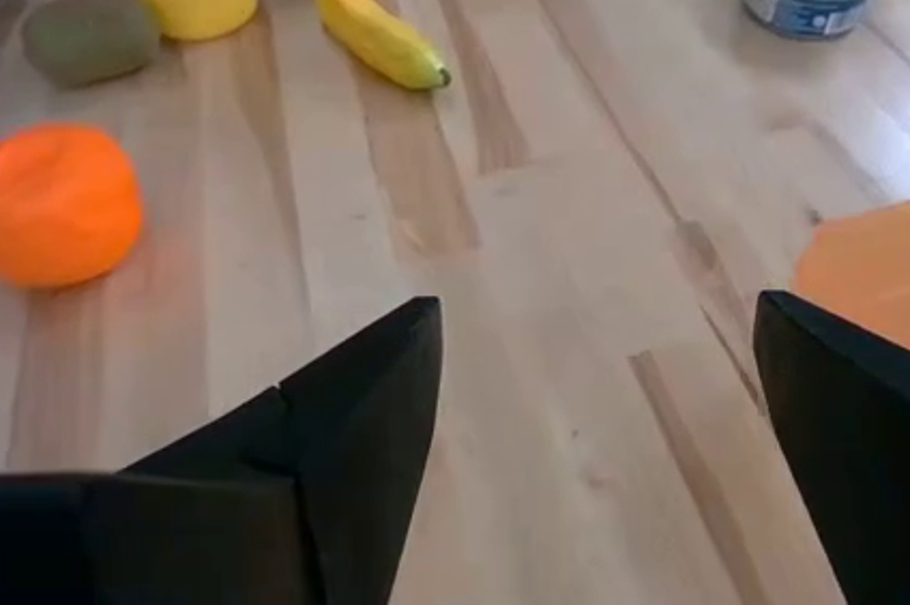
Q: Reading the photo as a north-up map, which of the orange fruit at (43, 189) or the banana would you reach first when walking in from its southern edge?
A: the orange fruit
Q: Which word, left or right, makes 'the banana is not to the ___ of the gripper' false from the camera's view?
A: left
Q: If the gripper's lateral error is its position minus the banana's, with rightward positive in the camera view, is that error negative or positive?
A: positive
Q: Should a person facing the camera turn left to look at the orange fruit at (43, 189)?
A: no
